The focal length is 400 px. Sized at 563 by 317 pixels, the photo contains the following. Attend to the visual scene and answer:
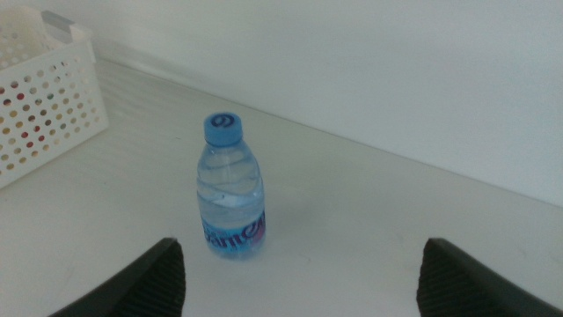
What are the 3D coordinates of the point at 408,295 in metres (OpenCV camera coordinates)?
(0.125, 0.135, 0.394)

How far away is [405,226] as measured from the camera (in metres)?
0.46

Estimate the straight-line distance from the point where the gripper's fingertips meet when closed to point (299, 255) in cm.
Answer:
32.2

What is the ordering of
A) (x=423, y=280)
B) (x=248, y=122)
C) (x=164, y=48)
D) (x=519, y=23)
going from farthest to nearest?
(x=164, y=48)
(x=248, y=122)
(x=519, y=23)
(x=423, y=280)

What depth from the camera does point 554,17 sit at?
364mm

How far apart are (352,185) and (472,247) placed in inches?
6.01

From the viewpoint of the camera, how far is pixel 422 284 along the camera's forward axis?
0.12 meters

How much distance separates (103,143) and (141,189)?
0.396 feet

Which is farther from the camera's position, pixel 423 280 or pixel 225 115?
pixel 225 115

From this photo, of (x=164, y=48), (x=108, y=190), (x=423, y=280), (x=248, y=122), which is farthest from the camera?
(x=164, y=48)

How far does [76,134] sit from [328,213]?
34.9cm

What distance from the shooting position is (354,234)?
1.481 ft

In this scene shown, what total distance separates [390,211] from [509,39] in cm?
22.0

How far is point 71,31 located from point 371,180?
428mm

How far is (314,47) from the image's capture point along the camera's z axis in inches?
20.28

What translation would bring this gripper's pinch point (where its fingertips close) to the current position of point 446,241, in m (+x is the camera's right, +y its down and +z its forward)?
(0.040, -0.008, -0.005)

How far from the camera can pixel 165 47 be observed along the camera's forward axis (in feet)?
2.17

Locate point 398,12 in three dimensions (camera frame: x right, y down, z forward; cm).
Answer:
(12.6, -15.9, 43.5)

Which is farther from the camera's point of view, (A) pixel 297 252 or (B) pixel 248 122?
(B) pixel 248 122

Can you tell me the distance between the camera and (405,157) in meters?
0.55

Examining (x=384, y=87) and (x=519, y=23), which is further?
(x=384, y=87)

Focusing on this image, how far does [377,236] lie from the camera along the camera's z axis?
1.472 ft

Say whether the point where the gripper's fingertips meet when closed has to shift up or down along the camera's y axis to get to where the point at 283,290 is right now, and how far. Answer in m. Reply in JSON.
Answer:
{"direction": "down", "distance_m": 0.100}

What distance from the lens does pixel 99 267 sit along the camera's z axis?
0.42 metres

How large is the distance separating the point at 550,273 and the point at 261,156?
0.36m

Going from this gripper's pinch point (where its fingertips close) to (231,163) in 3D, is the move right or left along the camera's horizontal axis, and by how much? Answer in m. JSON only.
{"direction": "left", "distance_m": 0.048}

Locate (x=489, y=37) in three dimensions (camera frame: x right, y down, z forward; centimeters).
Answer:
(20.9, -12.2, 40.3)
